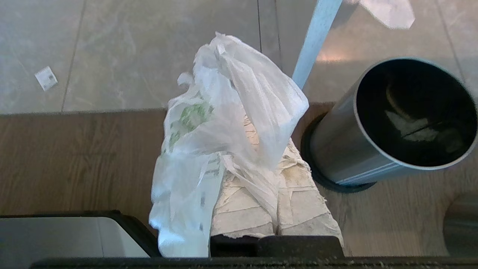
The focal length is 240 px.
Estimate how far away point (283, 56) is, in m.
0.72
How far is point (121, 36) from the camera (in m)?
0.80
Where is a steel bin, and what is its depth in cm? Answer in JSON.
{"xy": [335, 149], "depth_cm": 49.7}
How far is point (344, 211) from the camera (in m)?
0.63
